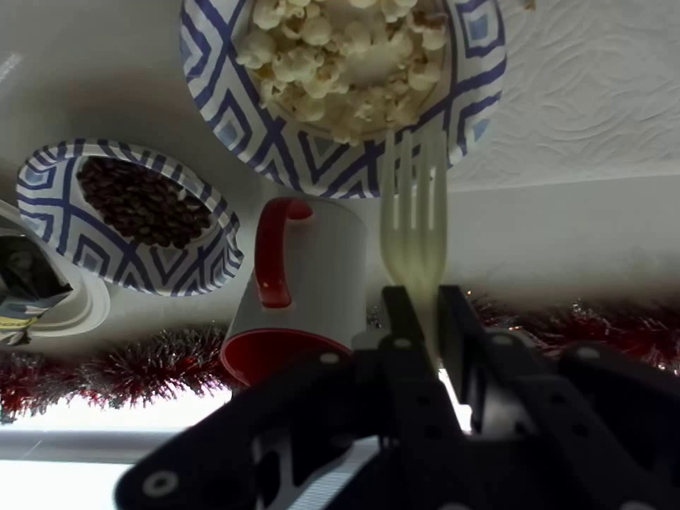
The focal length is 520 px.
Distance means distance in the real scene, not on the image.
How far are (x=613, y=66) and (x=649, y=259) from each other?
162 mm

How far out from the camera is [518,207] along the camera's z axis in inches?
13.35

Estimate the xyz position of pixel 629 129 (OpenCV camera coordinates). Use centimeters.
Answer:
(15.6, -6.8, 28.4)

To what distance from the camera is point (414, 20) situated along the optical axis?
23.8cm

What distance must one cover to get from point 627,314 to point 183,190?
1.118 ft

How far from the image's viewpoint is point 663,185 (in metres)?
0.31

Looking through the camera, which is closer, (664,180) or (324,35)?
(324,35)

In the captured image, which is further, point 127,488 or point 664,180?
point 664,180

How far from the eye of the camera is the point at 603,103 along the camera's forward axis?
0.899ft

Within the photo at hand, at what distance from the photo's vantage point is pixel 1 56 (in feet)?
0.97

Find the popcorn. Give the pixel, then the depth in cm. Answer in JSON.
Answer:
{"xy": [307, 64], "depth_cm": 25.3}

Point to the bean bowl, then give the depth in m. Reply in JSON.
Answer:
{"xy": [95, 244], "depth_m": 0.386}

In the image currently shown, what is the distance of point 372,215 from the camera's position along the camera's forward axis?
14.12 inches

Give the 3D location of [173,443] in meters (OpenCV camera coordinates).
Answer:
(-0.030, 0.034, 0.092)

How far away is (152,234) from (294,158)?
153mm

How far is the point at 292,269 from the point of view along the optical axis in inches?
11.79

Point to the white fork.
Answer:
[417, 261]

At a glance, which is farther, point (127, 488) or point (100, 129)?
point (100, 129)

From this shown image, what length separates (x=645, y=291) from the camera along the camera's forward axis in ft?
1.27

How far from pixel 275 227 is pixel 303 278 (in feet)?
0.12
